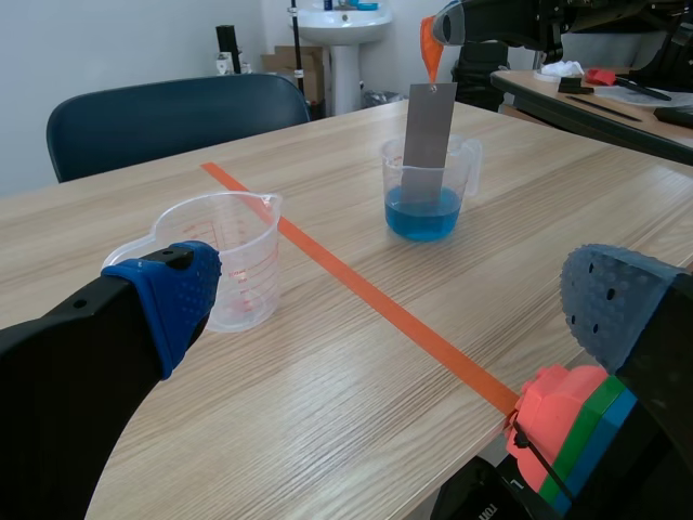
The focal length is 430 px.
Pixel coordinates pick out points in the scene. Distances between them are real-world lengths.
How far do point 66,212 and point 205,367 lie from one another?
335 mm

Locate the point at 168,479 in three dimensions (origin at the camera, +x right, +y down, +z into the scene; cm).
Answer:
(-10.5, 12.2, 24.3)

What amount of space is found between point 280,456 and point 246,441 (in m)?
0.025

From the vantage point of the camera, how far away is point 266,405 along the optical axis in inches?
11.17

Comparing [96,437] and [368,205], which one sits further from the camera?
[368,205]

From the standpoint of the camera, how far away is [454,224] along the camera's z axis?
0.451 metres

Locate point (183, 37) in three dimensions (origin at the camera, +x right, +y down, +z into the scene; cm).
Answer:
(-56.2, -77.7, 142.1)

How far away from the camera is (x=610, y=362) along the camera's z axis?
92 mm

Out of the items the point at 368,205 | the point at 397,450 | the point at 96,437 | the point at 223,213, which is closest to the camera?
the point at 96,437

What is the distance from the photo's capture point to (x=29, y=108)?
4.161ft

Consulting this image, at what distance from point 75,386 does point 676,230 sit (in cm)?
56.8

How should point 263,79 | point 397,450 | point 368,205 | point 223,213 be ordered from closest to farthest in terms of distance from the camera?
point 397,450 → point 223,213 → point 368,205 → point 263,79

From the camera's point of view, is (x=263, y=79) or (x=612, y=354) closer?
(x=612, y=354)

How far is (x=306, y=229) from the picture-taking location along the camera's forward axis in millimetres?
470

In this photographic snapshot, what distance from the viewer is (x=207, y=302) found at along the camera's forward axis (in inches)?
4.27

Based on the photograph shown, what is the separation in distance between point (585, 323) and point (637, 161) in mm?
659

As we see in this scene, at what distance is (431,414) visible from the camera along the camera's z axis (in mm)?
277

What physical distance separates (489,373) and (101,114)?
2.249 ft

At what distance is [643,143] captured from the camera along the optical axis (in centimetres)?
81.9

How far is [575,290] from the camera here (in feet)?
0.335

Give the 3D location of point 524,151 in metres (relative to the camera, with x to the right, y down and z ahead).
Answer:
(0.270, -0.181, 0.656)

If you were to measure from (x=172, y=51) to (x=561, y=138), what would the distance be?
129.8 centimetres
